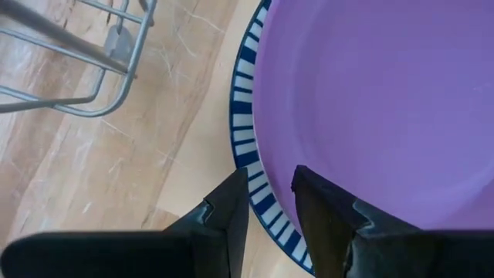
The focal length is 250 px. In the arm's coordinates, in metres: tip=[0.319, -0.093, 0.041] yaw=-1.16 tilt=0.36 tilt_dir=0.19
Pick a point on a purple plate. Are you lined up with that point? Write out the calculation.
Purple plate: pixel (374, 73)
Where the gripper would land: (266, 177)
Gap right in the picture ≈ 0.066 m
Gap up in the picture ≈ 0.055 m
Picture right, in the arm's axes = (cos(yaw), sin(yaw)) = (cos(-1.16), sin(-1.16)) = (0.399, -0.917)
Picture up, in the arm's axes = (-sin(yaw), cos(yaw)) = (0.917, 0.399)
Move = gap right * picture right + gap up * picture up = 0.066 * (0.399, -0.917) + 0.055 * (0.917, 0.399) = (0.077, -0.039) m
Target = tip + move = (0.319, -0.093) + (0.077, -0.039) = (0.396, -0.132) m
Distance to move = sqrt(0.077^2 + (-0.039)^2) = 0.086 m
Lined up (within 0.02 m)? 0.086 >= 0.02, so no
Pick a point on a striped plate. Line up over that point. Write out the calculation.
Striped plate: pixel (285, 235)
Where the gripper would land: (266, 177)
Gap right in the picture ≈ 0.013 m
Gap up in the picture ≈ -0.034 m
Picture right, in the arm's axes = (cos(yaw), sin(yaw)) = (cos(-1.16), sin(-1.16)) = (0.399, -0.917)
Picture up, in the arm's axes = (-sin(yaw), cos(yaw)) = (0.917, 0.399)
Move = gap right * picture right + gap up * picture up = 0.013 * (0.399, -0.917) + (-0.034) * (0.917, 0.399) = (-0.026, -0.025) m
Target = tip + move = (0.319, -0.093) + (-0.026, -0.025) = (0.293, -0.118) m
Distance to move = sqrt((-0.026)^2 + (-0.025)^2) = 0.036 m
Already lined up (within 0.02 m)? 0.036 >= 0.02, so no
